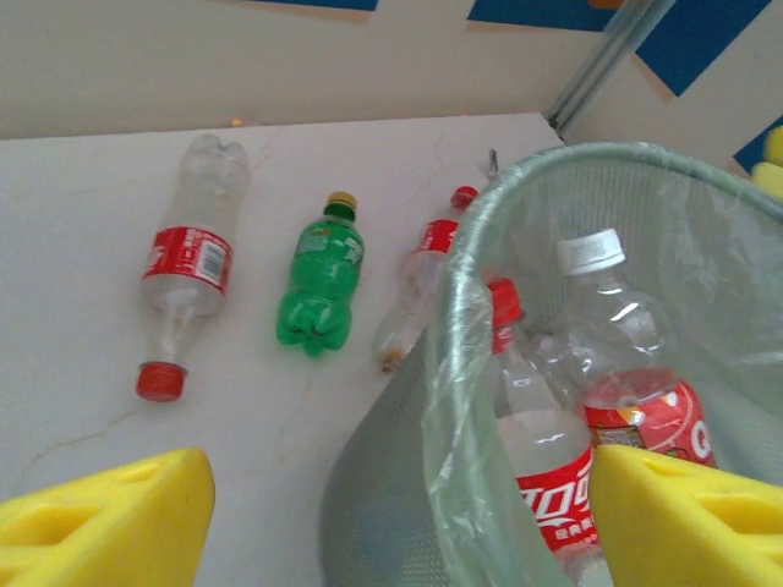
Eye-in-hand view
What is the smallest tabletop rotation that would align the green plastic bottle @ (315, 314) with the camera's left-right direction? About 84°.
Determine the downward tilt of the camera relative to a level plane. About 53°.
